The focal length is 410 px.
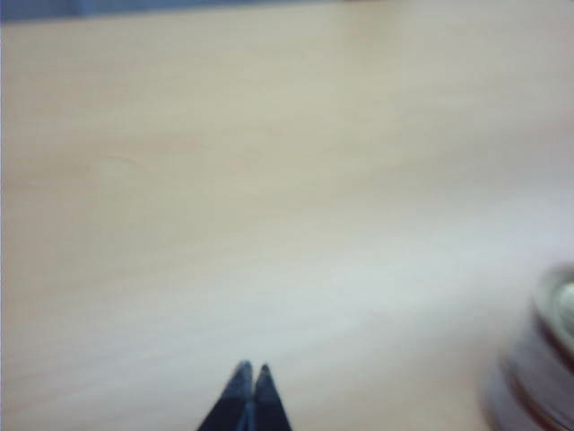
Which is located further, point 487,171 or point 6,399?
point 487,171

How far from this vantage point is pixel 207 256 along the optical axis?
26.8 centimetres

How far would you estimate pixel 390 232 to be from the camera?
29.0 cm

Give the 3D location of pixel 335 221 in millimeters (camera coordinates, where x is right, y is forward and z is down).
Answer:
(30, 297, 3)

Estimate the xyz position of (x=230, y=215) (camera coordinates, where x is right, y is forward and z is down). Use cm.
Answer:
(-4.7, 29.7, 0.0)

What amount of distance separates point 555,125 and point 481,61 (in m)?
0.163

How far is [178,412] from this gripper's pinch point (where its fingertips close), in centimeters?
12.2

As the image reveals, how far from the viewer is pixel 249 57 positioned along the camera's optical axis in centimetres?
51.5

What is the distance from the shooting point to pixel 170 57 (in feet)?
1.662

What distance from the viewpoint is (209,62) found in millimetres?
498

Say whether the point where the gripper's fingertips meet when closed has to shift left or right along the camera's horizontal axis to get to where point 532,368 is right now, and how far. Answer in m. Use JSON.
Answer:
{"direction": "right", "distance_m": 0.105}

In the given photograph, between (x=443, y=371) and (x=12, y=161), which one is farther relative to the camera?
(x=12, y=161)

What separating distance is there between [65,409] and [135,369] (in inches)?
1.36

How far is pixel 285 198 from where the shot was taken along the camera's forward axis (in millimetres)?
313

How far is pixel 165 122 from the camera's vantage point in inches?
15.40

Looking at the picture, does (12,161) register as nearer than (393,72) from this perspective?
Yes

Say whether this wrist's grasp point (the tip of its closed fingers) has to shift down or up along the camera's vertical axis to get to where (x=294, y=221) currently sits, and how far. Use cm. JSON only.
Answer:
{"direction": "up", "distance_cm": 3.4}

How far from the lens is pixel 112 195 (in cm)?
31.0

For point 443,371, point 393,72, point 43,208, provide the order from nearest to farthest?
point 443,371
point 43,208
point 393,72

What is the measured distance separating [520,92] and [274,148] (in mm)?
303

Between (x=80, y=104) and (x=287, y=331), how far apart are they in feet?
1.085

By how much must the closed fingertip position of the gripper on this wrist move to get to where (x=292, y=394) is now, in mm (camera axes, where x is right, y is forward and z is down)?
(8, 107, 50)

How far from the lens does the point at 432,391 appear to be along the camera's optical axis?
0.205 m

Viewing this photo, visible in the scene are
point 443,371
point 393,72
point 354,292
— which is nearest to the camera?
point 443,371

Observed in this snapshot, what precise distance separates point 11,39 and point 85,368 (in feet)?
1.729

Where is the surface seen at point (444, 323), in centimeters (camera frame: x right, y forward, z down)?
(8.6, 23.5, 6.2)

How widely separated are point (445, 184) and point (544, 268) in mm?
98
